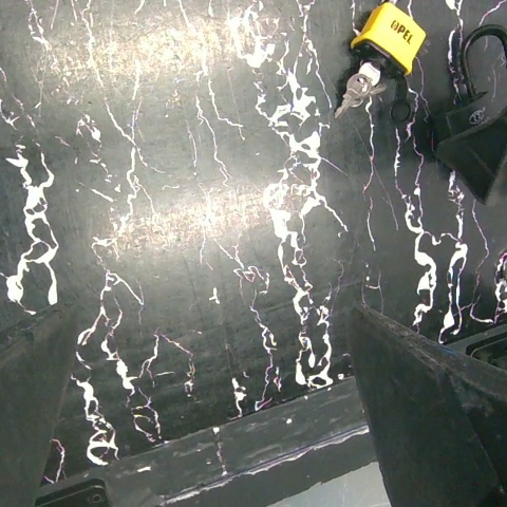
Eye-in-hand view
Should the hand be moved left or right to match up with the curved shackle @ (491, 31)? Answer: Right
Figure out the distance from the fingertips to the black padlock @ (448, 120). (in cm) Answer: 33.9 centimetres
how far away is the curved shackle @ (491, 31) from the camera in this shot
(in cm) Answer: 38.6 centimetres
